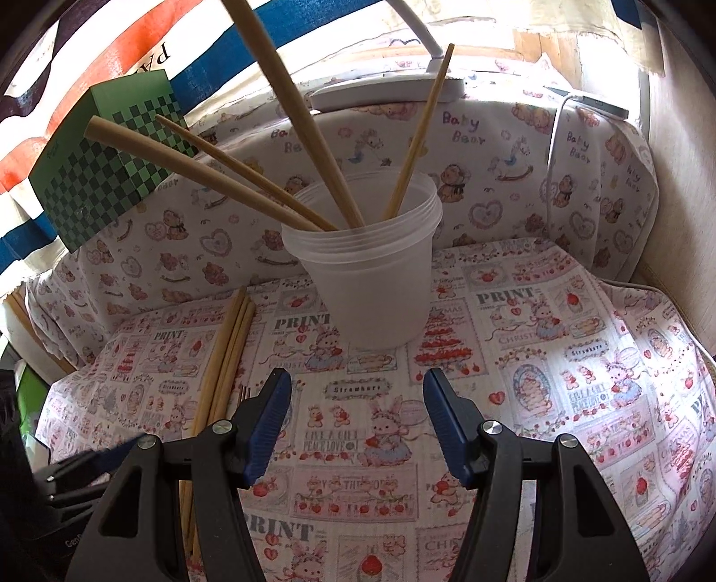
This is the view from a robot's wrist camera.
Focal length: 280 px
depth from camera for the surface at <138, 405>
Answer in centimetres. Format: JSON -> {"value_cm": 19.3}
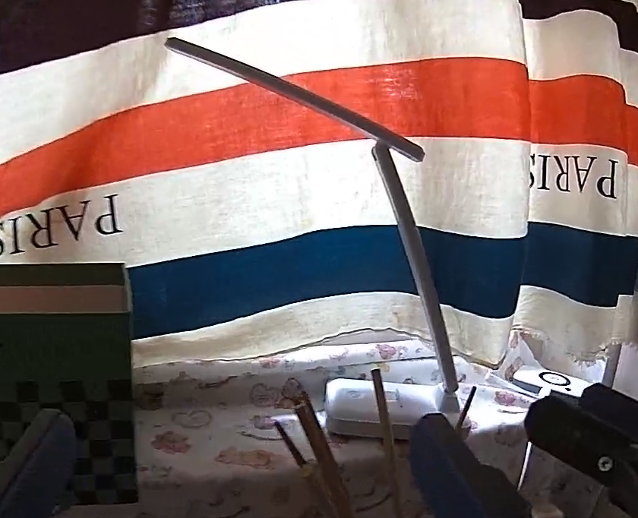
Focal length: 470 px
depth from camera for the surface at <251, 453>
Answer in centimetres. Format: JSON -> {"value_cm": 32.9}
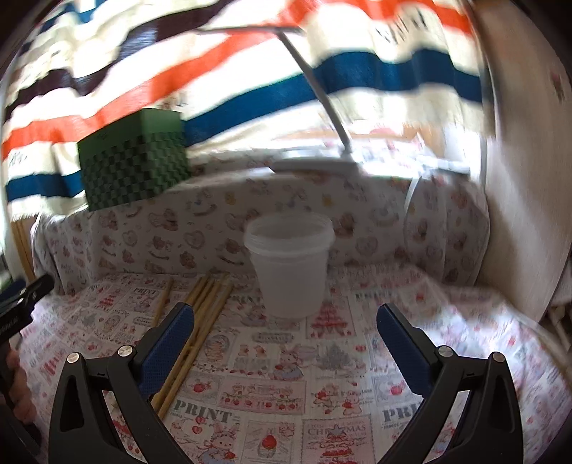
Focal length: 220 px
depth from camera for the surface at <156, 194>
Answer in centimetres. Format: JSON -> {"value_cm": 26.4}
